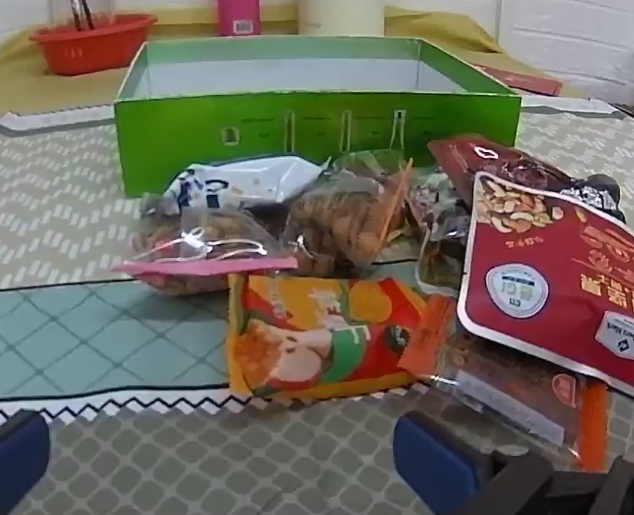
Input: the surface at (280, 86) or the big red nut pouch located at (569, 291) nearer to camera
Output: The big red nut pouch located at (569, 291).
Input: What's the z-distance of the orange packet located at (323, 337) from the camera? Give it in cm.
Output: 21.8 cm.
Input: What is the distance between the camera and the open green box located at (315, 122)? Give it in cm.
Output: 35.9 cm.
Input: Please compute the straight-line distance between the surface at (96, 341) and the open green box located at (315, 122). Give it in cm.
Output: 19.7 cm.
Input: I'd like the distance from the camera to the surface at (199, 226). Give it in cm.
Output: 26.5 cm.
